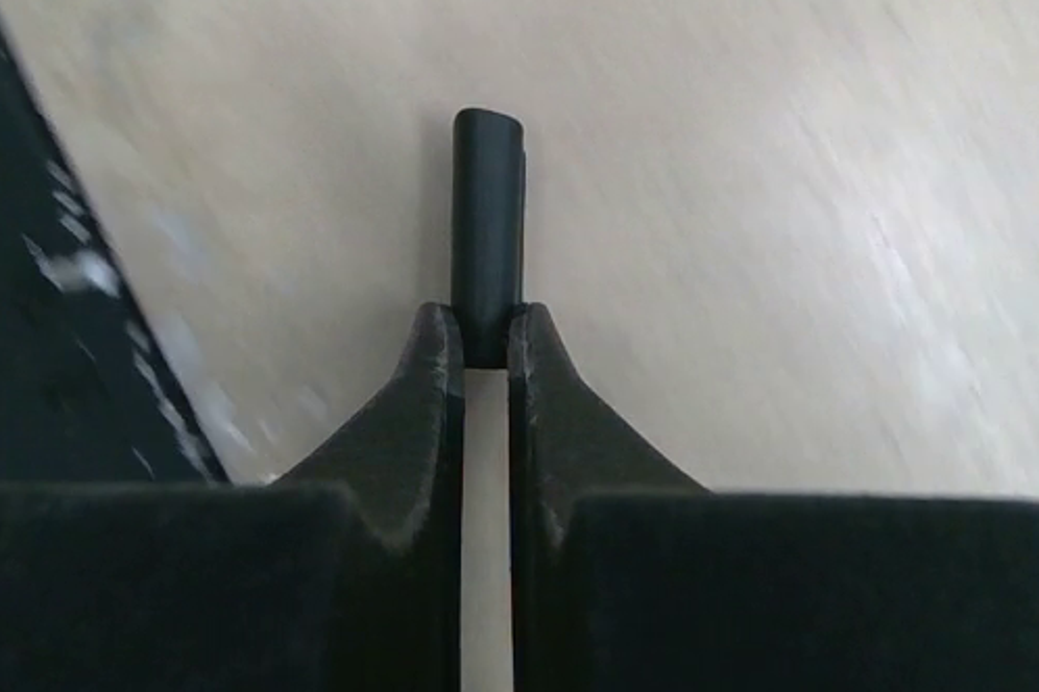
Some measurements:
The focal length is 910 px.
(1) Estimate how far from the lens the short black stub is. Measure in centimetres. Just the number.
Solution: 14.6
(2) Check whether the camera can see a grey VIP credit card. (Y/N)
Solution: N.
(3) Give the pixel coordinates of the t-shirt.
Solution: Not visible.
